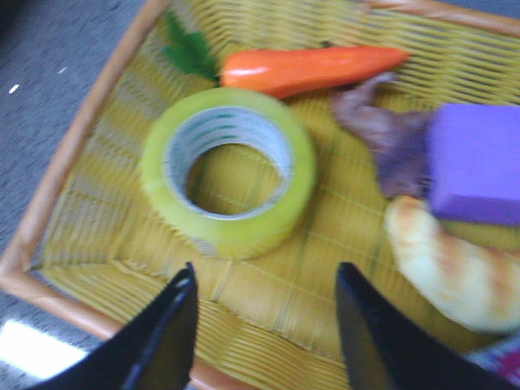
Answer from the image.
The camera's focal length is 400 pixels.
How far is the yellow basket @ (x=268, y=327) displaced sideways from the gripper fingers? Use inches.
0.2 right
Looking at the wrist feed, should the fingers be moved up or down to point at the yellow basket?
down
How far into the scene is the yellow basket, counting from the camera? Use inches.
10.3
